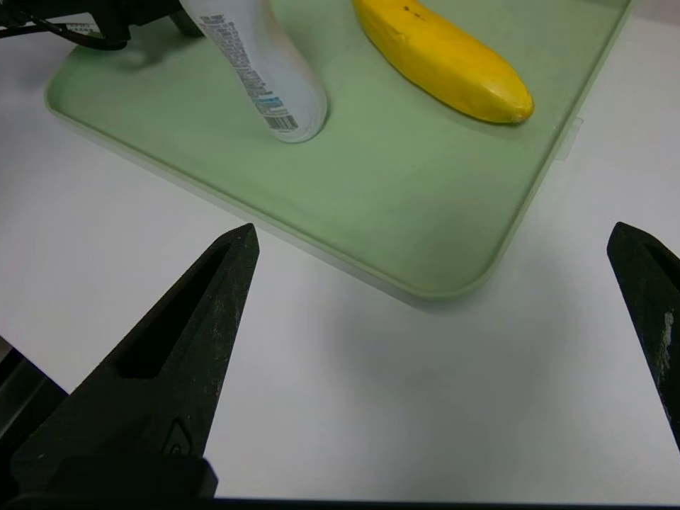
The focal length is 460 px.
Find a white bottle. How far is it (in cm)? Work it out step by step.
Pixel: (264, 67)
Opposite edges: (237, 75), (289, 38)
Span in the image = √((289 - 237)² + (75 - 38)²) = 64 px
True span ≈ 3.5 cm
Distance from the camera = focal length × true span / span in the image = 460 × 3.5 / 64 = 25.2 cm
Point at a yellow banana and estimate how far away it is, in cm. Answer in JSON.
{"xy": [441, 59], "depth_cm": 25.6}
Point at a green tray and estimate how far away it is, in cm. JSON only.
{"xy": [394, 205], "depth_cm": 26.6}
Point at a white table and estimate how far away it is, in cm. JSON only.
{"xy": [678, 163], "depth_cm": 24.3}
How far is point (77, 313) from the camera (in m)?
0.287
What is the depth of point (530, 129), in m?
0.265
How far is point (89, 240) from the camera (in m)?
0.308
